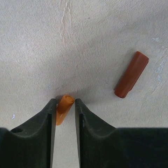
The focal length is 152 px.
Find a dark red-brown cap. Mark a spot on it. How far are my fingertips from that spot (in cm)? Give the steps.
Where the fingertips would meet: pixel (65, 102), depth: about 15.0 cm
Dark red-brown cap: pixel (131, 74), depth: about 12.9 cm
Forward = object depth - fingertip depth = 12.9 - 15.0 = -2.1 cm
Right of the fingertips: about 5.6 cm
Down from the fingertips: about -2.6 cm
Distance = sqrt(forward^2 + right^2 + down^2) = sqrt((-2.1)^2 + 5.6^2 + (-2.6)^2) = 6.5 cm
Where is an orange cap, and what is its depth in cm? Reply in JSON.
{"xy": [61, 113], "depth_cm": 15.0}
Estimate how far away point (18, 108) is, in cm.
15.9
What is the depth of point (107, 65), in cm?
13.4
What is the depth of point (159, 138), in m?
0.03
